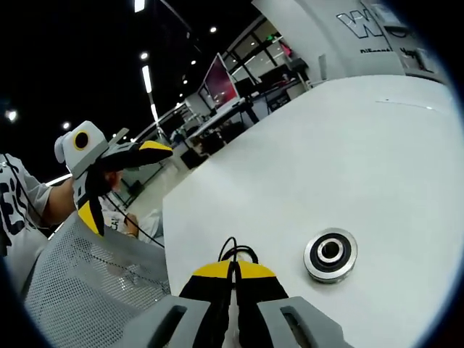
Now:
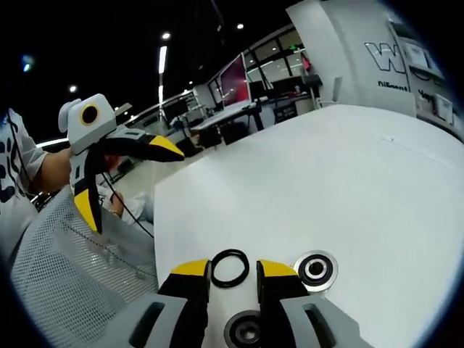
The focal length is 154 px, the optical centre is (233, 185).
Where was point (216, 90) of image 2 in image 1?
[208, 96]
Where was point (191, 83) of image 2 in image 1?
[181, 95]
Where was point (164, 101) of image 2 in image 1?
[159, 118]
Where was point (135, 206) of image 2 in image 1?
[150, 224]
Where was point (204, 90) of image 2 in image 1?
[196, 99]
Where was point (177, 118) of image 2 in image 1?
[176, 131]
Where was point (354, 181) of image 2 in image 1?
[357, 149]
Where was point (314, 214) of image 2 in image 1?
[321, 191]
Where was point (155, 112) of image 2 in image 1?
[153, 131]
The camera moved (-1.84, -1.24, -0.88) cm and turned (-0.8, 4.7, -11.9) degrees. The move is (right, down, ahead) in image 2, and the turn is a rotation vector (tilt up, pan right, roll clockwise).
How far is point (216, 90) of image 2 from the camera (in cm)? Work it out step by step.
Match in image 1: (208, 96)
Lens distortion: too large to triangulate
Depth by eye ≈ 417.9 cm
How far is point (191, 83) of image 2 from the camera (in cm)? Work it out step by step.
Match in image 1: (181, 95)
Lens distortion: too large to triangulate
Depth by eye ≈ 381.8 cm
